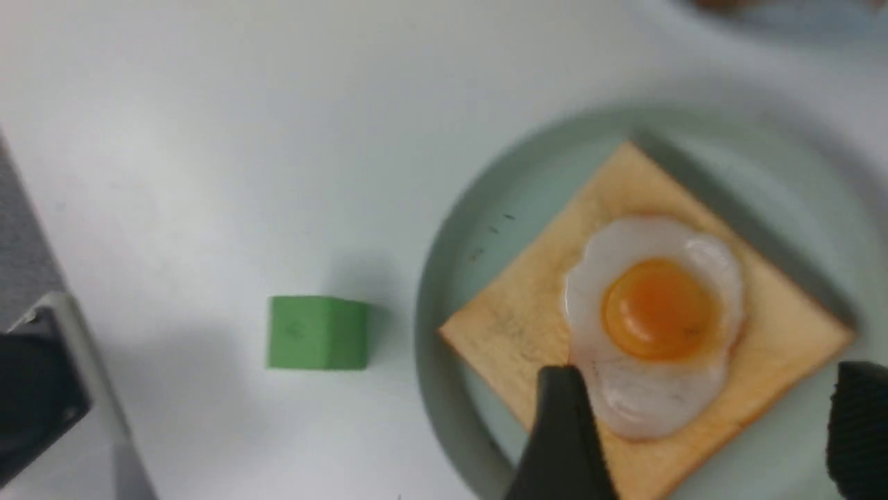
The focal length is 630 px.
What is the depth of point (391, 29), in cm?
33.0
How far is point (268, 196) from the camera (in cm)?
35.5
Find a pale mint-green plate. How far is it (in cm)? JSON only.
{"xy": [791, 189], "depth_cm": 24.3}
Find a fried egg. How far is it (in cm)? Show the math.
Location: (655, 280)
Edges: (654, 216), (654, 437)
Apparent span = 437 - 216 = 221 px
Physical span: about 8.6 cm
Distance from the camera = focal length * physical span / apparent span = 630 * 8.6 / 221 = 24.5 cm
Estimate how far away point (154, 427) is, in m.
0.370
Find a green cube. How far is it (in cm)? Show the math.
Location: (316, 323)
Edges: (270, 331), (366, 334)
Apparent span = sqrt((366 - 270)^2 + (334 - 331)^2) = 96 px
Physical span: about 4.7 cm
Distance from the camera = focal length * physical span / apparent span = 630 * 4.7 / 96 = 30.8 cm
